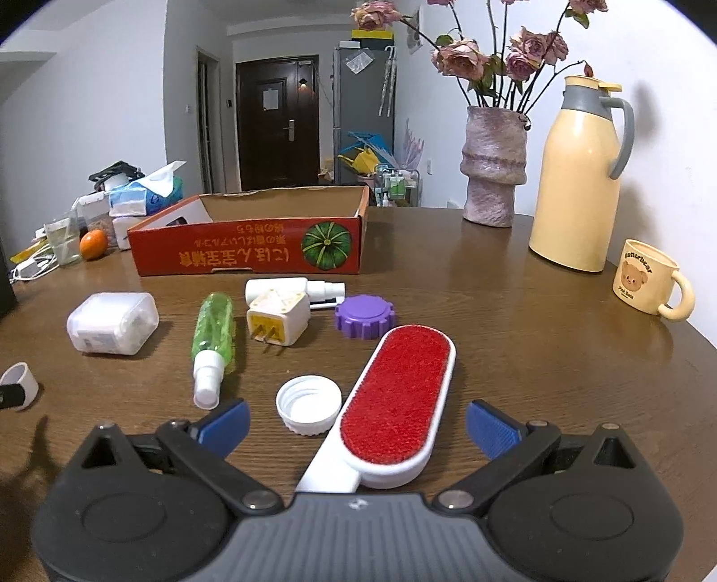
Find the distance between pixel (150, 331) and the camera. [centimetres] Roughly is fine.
28 centimetres
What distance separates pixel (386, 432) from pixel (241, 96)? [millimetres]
5041 millimetres
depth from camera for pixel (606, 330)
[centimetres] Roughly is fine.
30 centimetres
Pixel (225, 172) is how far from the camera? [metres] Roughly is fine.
3.83 metres
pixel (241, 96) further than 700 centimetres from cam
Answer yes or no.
no
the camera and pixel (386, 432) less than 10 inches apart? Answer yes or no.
yes
